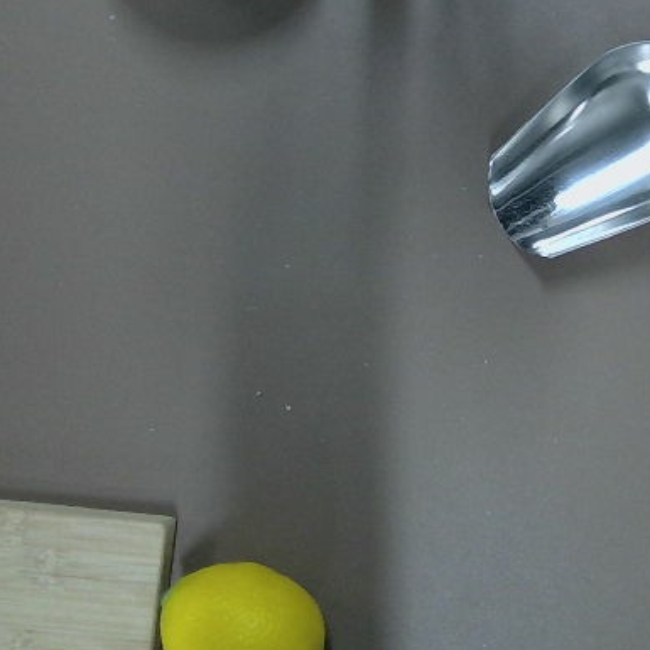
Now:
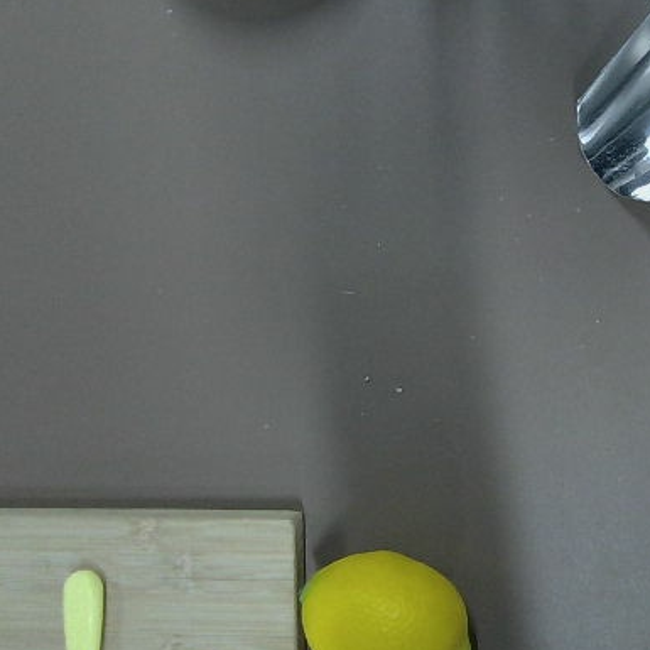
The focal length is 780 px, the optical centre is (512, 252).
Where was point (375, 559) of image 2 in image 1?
[240, 570]
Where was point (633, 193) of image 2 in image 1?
[534, 246]
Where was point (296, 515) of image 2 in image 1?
[169, 520]
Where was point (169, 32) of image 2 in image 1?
[110, 37]
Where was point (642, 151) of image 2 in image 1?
[546, 209]
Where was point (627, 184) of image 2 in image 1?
[529, 237]
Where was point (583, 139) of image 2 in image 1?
[493, 190]
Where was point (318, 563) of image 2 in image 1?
[185, 569]
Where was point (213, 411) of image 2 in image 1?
[99, 409]
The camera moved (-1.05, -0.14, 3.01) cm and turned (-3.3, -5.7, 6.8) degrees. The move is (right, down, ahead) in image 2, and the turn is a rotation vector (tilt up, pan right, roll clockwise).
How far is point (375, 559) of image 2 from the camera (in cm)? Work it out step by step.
Match in image 1: (240, 570)
Lens distortion: small
Without the rotation = (240, 570) rotated by (3.3, 5.7, -6.8) degrees = (364, 535)
Disparity in y = 535 - 559 = -24 px
Pixels from centre = 535 - 252 = 283 px
Depth = (focal length * move down - pixels from centre * move ahead) / disparity = (780 * (-0.14) - 283 * 3.01) / (-24) = (-109.2 - 851.83) / (-24) = -961.03 / (-24) = 40.0 cm
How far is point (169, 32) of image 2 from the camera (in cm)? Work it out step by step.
Match in image 1: (110, 37)
Lens distortion: small
Without the rotation = (110, 37) rotated by (3.3, 5.7, -6.8) degrees = (174, 43)
Disparity in y = 43 - 32 = 11 px
Pixels from centre = 43 - 252 = -209 px
Depth = (focal length * move down - pixels from centre * move ahead) / disparity = (780 * (-0.14) - (-209) * 3.01) / 11 = (-109.2 - (-629.09)) / 11 = 519.89 / 11 = 47.3 cm
